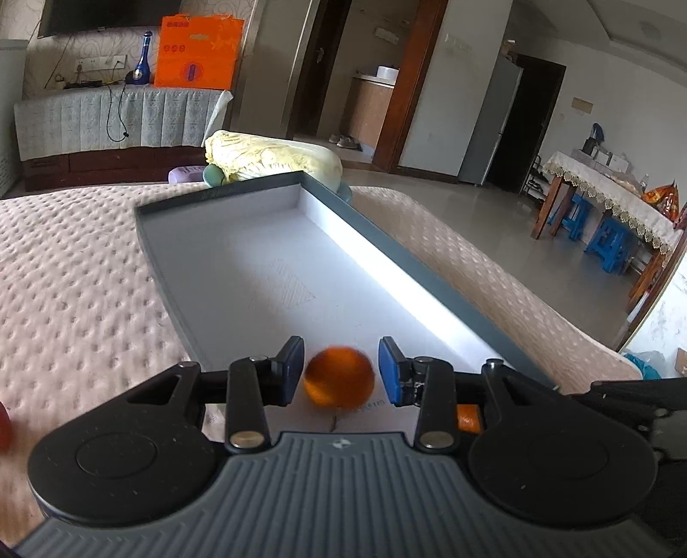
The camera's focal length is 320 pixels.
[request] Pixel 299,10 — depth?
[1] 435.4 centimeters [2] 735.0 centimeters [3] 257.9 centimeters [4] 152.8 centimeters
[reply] 4
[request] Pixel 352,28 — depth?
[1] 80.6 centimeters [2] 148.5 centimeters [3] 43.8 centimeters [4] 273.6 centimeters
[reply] 4
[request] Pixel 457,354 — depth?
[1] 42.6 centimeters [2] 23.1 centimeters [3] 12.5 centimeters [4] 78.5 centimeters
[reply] 2
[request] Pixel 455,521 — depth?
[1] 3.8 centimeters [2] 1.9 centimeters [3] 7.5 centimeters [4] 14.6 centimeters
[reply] 1
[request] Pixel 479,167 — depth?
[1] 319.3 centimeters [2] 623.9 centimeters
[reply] 1
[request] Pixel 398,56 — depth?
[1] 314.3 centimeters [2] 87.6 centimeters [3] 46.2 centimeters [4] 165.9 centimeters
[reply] 1
